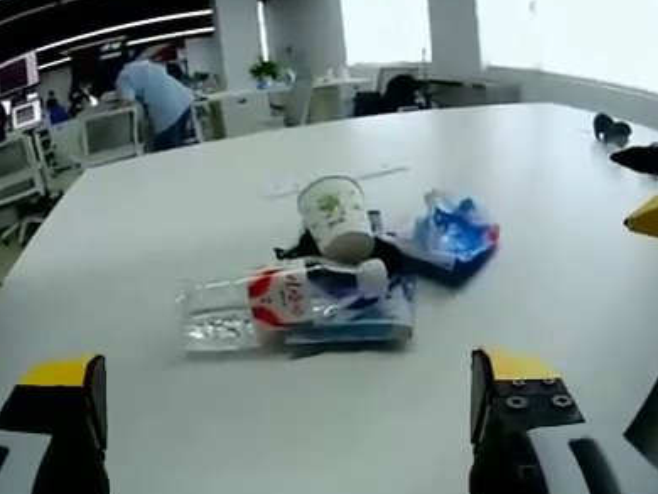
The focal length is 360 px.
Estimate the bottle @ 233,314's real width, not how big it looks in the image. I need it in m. 0.050 meters
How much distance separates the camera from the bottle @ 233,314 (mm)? 313 millimeters
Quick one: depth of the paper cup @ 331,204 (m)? 0.354 meters
